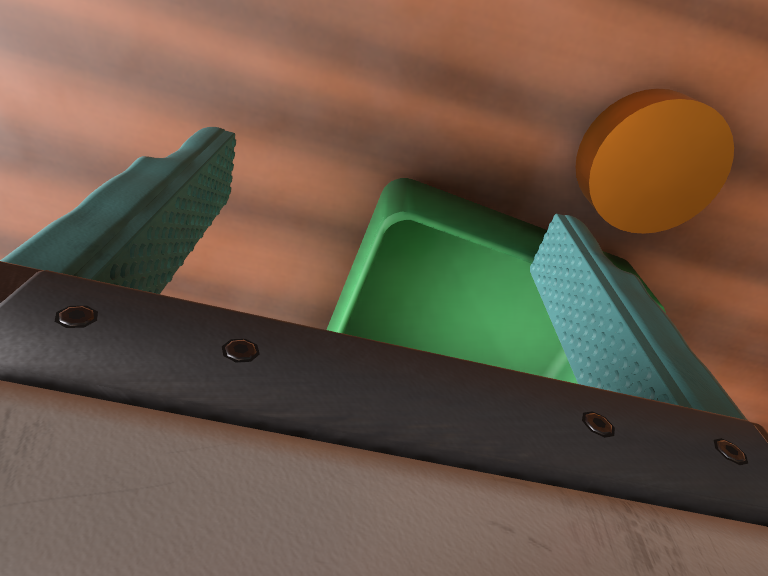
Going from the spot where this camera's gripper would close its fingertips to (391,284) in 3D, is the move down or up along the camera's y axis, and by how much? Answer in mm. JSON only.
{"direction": "down", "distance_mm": 27}

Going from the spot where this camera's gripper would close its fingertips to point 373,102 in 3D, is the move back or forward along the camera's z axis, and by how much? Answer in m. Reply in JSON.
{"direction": "forward", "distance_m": 0.021}

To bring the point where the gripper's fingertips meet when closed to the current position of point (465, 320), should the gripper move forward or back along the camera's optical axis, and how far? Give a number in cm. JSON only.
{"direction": "forward", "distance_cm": 7.1}

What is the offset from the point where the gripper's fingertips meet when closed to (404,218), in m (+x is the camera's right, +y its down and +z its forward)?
(0.004, 0.004, 0.003)

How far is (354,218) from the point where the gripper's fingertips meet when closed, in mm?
50

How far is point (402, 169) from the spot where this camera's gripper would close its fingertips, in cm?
4.1

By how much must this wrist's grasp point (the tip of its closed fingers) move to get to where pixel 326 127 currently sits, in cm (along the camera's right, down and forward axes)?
(-2.6, -3.5, 2.7)

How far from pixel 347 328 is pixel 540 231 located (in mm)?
101

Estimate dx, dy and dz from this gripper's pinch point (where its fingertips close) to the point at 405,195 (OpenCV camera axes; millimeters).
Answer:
(5, -6, 15)

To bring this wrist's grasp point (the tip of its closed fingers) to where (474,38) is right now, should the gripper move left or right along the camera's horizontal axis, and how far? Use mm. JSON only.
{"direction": "right", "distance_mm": 30}

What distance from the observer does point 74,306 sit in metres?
0.068

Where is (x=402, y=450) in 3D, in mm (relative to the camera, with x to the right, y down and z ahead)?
(2, 19, 63)

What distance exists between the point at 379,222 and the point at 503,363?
0.377 ft

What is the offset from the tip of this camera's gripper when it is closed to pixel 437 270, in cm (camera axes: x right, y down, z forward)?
(2.2, 2.1, 5.6)

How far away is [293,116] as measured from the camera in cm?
20.8

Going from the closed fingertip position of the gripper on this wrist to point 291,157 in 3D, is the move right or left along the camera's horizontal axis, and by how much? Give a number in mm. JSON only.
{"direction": "left", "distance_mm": 41}

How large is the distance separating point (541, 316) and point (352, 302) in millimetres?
99

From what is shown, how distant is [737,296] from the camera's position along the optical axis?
9.74 inches

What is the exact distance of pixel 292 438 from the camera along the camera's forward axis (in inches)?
2.33

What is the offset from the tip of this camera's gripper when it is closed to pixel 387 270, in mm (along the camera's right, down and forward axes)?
(-1, 21, 57)
